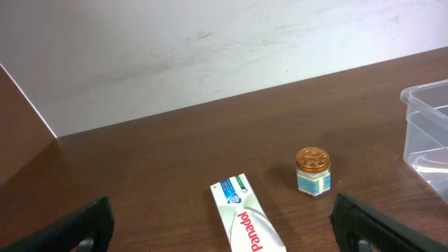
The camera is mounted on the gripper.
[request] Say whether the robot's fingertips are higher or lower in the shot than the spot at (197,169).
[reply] In the shot, the robot's fingertips appear lower than the spot at (197,169).
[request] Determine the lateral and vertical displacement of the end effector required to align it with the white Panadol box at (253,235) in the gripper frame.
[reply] 3 cm to the right and 13 cm down, roughly.
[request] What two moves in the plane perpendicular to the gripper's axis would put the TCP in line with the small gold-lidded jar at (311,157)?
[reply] To line the gripper up with the small gold-lidded jar at (311,157) in its own frame, it should move 11 cm to the right and 8 cm down.
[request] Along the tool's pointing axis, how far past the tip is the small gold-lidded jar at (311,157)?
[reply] Still 16 cm.
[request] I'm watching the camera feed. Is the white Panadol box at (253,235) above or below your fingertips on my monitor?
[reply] In the photo, the white Panadol box at (253,235) is below the fingertips.
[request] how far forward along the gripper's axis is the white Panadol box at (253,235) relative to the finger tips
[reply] About 9 cm.
